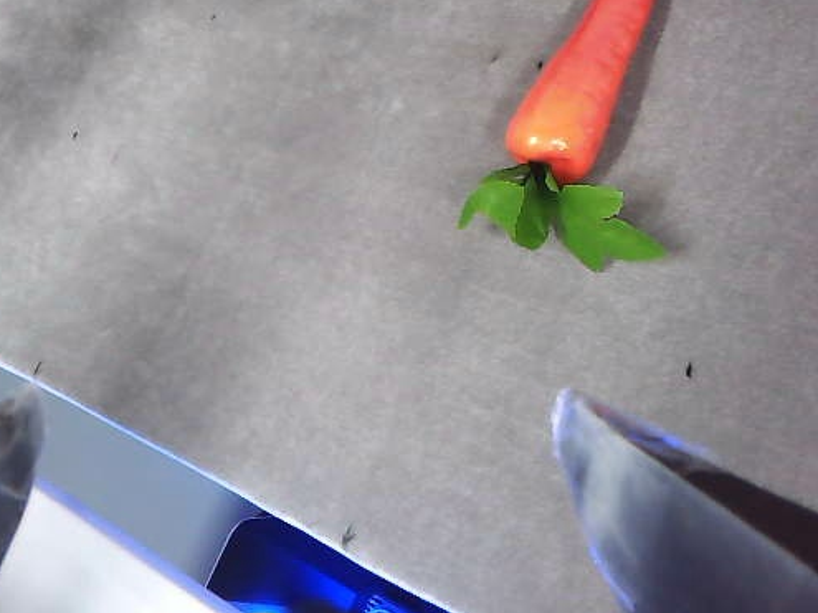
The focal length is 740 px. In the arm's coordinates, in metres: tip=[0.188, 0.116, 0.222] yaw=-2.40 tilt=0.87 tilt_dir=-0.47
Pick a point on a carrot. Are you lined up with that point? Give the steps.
Carrot: at (590, 57)
Going straight down, the gripper lands at: (494, 528)
Gap right in the picture: about 0.067 m
Gap up in the picture: about 0.195 m
Picture right, in the arm's axes = (cos(yaw), sin(yaw)) = (cos(-2.40), sin(-2.40)) = (-0.737, -0.675)
Picture up, in the arm's axes = (-sin(yaw), cos(yaw)) = (0.675, -0.737)
Move = gap right * picture right + gap up * picture up = 0.067 * (-0.737, -0.675) + 0.195 * (0.675, -0.737) = (0.082, -0.189) m
New position = tip + move = (0.188, 0.116) + (0.082, -0.189) = (0.270, -0.073) m
Length of the move = sqrt(0.082^2 + (-0.189)^2) = 0.206 m
Lined up (within 0.02 m)? 0.206 >= 0.02, so no
